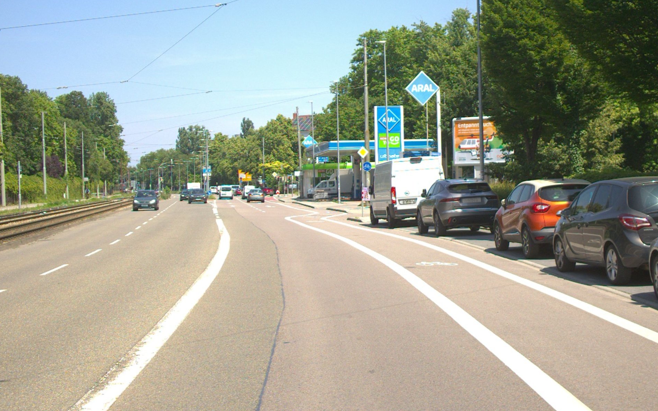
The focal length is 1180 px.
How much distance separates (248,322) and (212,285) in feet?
15.5

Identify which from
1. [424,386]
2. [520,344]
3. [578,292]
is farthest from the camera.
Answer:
[578,292]

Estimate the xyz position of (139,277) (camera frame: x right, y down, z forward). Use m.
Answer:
(-3.12, 1.19, 19.46)

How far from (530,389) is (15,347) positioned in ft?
16.0

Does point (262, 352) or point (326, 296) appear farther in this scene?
point (326, 296)

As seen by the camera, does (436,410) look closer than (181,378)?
Yes

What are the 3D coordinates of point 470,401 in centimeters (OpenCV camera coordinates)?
(102, 141, 858)

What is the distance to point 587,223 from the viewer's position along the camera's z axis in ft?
64.1

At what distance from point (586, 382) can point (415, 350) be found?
6.70 ft

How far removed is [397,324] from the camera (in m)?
12.9

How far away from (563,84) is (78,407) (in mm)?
31407

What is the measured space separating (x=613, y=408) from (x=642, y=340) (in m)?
4.05

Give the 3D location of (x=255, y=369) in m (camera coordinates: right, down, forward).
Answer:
(-0.60, 1.34, 9.72)

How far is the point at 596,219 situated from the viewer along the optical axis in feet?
62.2

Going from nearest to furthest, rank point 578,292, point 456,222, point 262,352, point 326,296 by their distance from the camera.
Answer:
point 262,352
point 326,296
point 578,292
point 456,222

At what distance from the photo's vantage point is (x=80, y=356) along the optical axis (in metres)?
10.4

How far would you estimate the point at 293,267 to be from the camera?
21.6m

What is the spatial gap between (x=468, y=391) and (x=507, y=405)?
60 centimetres

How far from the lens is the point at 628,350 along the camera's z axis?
11.4m

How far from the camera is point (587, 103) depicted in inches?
1476

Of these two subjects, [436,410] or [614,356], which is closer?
[436,410]

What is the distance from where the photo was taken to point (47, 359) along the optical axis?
10.4 meters

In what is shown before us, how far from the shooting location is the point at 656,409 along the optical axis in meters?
8.37
